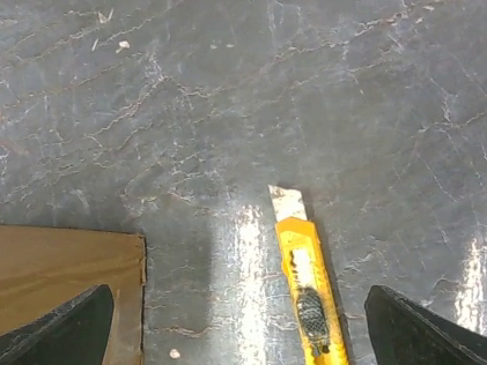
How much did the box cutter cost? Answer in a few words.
Can't tell from the photo.
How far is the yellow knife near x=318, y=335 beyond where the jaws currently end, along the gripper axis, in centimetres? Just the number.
3.7
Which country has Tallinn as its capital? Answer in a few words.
Estonia
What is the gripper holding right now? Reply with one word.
Nothing
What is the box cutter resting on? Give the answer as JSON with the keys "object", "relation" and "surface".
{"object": "box cutter", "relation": "on", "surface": "dark grey surface with pale veins"}
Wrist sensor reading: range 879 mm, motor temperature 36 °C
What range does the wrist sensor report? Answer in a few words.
879 mm
